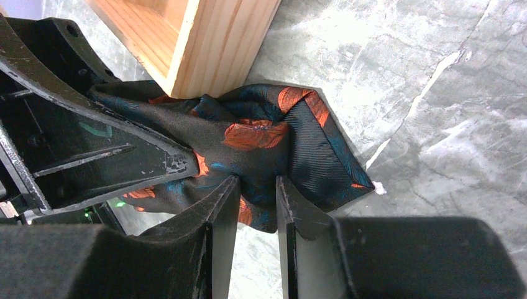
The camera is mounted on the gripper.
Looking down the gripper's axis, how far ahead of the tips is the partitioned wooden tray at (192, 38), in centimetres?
3.3 centimeters
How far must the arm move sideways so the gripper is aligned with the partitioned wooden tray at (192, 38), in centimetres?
Left 2.8 centimeters
